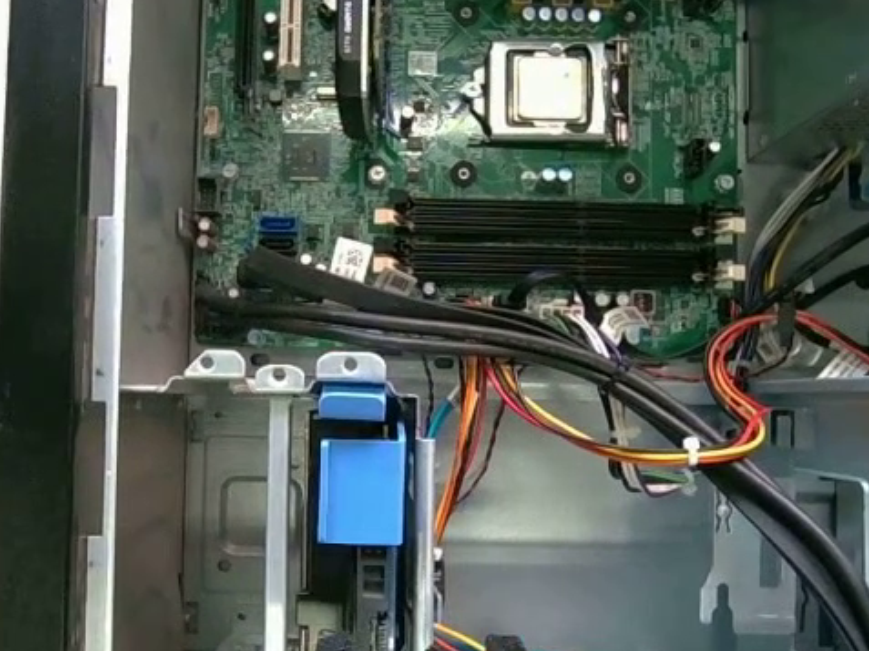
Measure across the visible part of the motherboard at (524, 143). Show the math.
Physical size: about 24.8 cm
Endpoints: (199, 143), (736, 143)
Apparent size = 736 - 199 = 537 px
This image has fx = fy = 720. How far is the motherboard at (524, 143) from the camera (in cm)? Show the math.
Distance from the camera = focal length * physical size / apparent size = 720 * 24.8 / 537 = 33.3 cm
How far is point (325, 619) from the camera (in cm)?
18.6
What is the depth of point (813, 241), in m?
0.333
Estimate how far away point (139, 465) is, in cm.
26.2
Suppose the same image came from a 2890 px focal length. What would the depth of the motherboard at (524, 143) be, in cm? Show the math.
Distance from the camera = focal length * physical size / apparent size = 2890 * 24.8 / 537 = 133.5 cm
